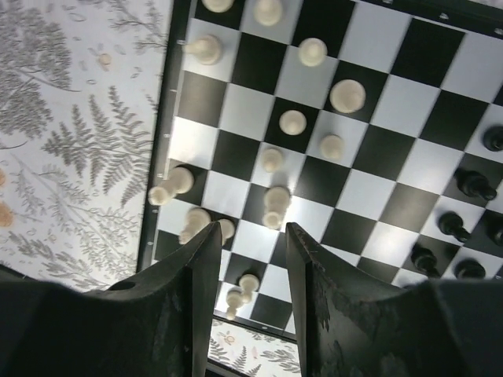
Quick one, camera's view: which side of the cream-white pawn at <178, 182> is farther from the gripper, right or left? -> left
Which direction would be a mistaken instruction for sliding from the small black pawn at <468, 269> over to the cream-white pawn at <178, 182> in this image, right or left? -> right
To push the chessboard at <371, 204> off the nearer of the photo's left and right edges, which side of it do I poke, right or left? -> left
